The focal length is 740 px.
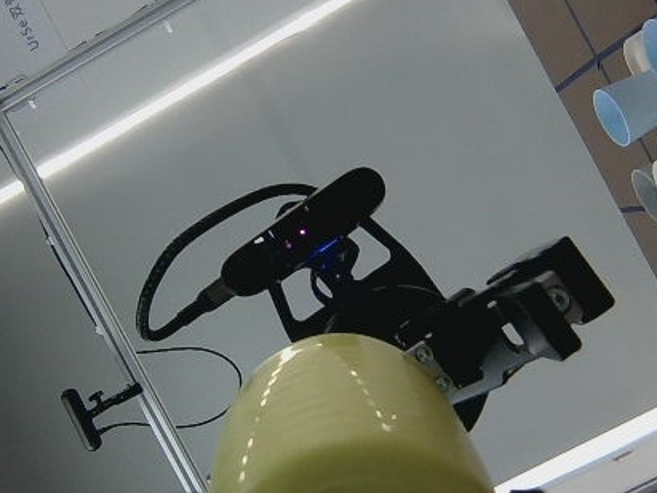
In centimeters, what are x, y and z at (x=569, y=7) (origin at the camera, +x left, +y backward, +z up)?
(-34.8, -109.4, 34.5)

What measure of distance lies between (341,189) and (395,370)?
159 millimetres

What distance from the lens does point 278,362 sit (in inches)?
7.84

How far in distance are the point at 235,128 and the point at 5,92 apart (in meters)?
1.281

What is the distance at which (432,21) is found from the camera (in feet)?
8.475

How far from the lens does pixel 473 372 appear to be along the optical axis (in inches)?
9.69

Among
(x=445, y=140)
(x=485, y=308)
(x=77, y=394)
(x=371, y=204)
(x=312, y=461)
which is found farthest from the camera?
(x=445, y=140)

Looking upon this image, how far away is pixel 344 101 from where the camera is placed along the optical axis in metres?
2.616

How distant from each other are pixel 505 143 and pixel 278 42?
863mm

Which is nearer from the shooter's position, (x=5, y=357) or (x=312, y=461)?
(x=312, y=461)

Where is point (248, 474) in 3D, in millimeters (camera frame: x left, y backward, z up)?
(16, -144, -44)

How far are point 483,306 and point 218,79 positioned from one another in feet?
8.190

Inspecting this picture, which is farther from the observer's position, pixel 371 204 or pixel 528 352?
pixel 371 204

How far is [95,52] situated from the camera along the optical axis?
1.399m

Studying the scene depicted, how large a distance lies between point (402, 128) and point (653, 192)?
1.693 meters

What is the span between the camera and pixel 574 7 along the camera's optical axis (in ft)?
3.523

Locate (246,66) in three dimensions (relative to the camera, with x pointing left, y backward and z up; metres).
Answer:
(0.289, -2.634, 0.637)

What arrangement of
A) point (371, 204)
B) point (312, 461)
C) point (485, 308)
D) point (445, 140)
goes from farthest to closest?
point (445, 140)
point (371, 204)
point (485, 308)
point (312, 461)

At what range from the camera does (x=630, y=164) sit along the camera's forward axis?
118.1 cm

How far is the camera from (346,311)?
1.052ft

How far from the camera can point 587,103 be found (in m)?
1.218

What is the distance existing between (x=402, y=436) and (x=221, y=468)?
4.4 centimetres

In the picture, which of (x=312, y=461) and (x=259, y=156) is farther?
(x=259, y=156)
